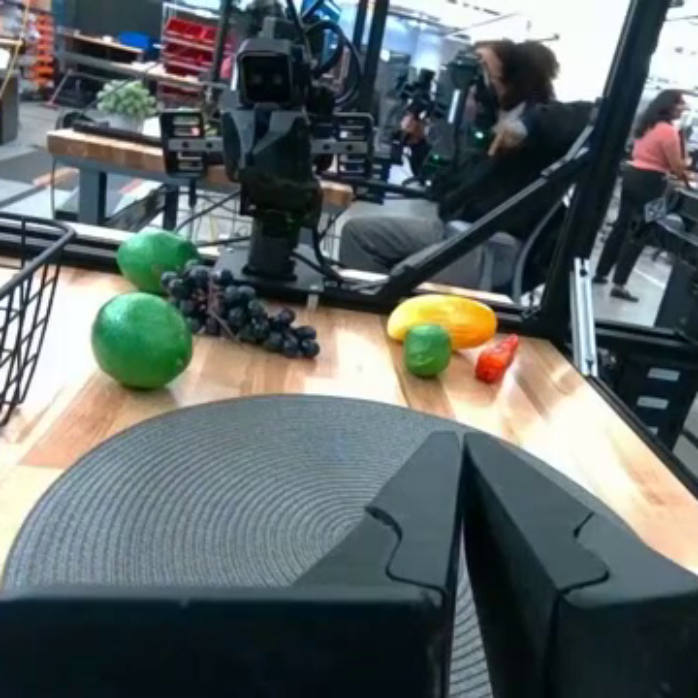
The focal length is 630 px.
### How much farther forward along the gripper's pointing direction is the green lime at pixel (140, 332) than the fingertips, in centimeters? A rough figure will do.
34 cm.

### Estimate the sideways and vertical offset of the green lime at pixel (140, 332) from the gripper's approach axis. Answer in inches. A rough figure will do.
8 in to the left / 3 in down.

